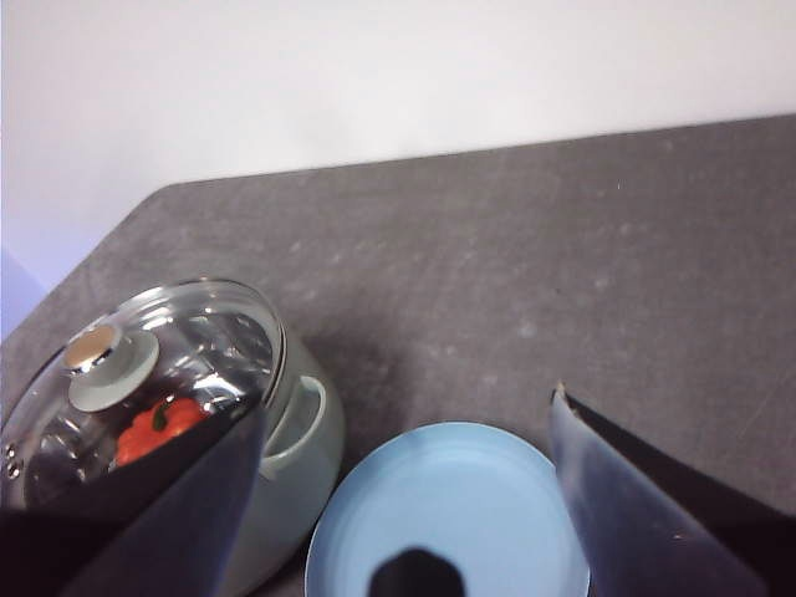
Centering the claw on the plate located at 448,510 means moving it 3.1 cm right and 23.5 cm down.
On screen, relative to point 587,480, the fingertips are higher.
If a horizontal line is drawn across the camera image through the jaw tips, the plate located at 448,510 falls below it.
